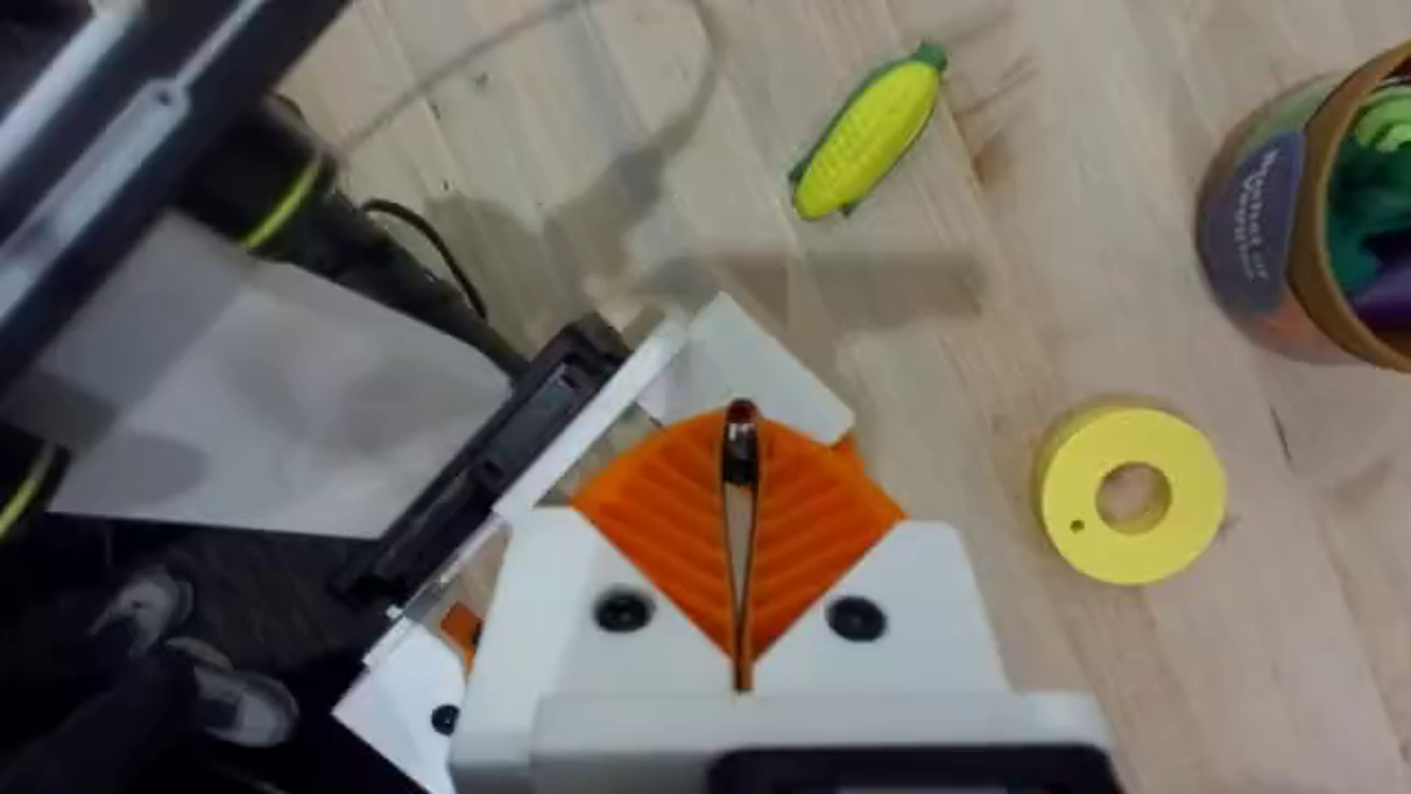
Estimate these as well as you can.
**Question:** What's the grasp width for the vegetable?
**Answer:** 1.4 inches

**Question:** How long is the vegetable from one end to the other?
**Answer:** 3.7 inches

